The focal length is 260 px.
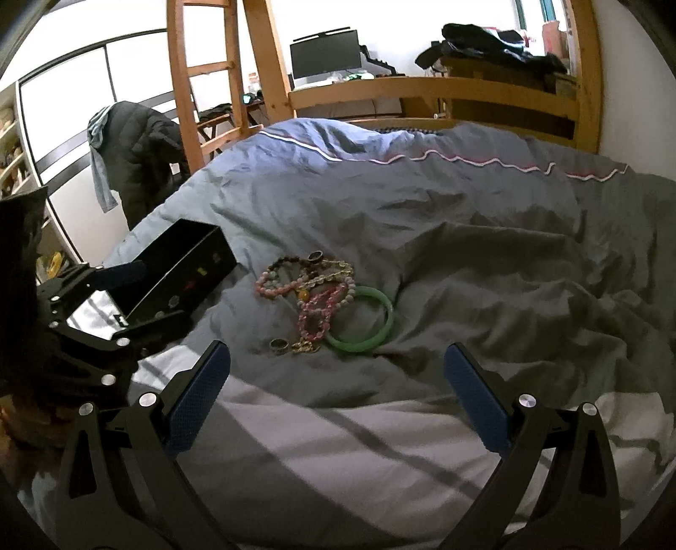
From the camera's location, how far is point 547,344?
173 mm

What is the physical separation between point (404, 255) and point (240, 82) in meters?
0.892

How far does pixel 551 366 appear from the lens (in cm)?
15.9

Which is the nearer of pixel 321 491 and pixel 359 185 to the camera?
pixel 321 491

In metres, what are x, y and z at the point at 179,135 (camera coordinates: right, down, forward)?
(-0.825, -0.720, 1.039)

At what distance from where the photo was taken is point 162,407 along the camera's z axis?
0.200 feet

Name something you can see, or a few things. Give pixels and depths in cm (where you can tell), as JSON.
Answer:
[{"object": "green bangle", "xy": [361, 320]}, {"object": "grey duvet", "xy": [465, 254], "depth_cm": 26.9}, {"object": "open black box", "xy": [186, 271], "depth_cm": 28.2}, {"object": "pink beaded bracelet", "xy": [315, 315]}, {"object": "monitor", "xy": [324, 54], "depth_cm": 137.5}, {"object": "dark bead strand", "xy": [287, 261]}]

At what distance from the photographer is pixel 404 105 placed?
1.375 metres

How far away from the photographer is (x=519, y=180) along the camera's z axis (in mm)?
355

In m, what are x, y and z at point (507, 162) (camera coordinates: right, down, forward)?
(0.328, -0.216, 0.396)

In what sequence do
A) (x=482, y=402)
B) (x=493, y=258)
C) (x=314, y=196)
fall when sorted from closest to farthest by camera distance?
(x=482, y=402) < (x=493, y=258) < (x=314, y=196)

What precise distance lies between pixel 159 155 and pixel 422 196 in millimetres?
1337

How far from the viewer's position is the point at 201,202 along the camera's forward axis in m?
0.459

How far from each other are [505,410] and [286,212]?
1.306 feet

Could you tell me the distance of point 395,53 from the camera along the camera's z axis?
135.1cm

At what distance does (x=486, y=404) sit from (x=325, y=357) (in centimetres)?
17.8

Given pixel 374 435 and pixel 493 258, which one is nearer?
pixel 374 435

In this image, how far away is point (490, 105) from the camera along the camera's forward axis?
2.017 ft
